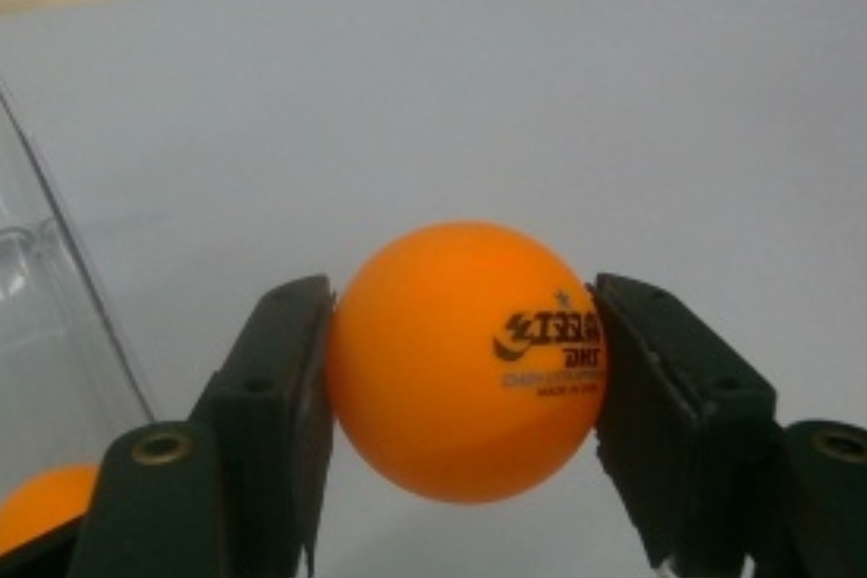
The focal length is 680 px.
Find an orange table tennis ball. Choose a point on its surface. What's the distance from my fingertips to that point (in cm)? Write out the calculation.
Where the fingertips would meet: pixel (454, 334), depth ≈ 11.4 cm
Orange table tennis ball: pixel (466, 359), depth ≈ 7.1 cm
Ahead = object depth − fingertip depth = 7.1 − 11.4 = -4.3 cm
Right of the fingertips ≈ -0.2 cm
Down from the fingertips ≈ 0.0 cm
Distance = √(ahead² + right² + down²) = √((-4.3)² + (-0.2)² + 0.0²) = 4.3 cm
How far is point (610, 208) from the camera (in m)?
0.29
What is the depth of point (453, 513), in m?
0.20
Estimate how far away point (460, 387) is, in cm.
7.1
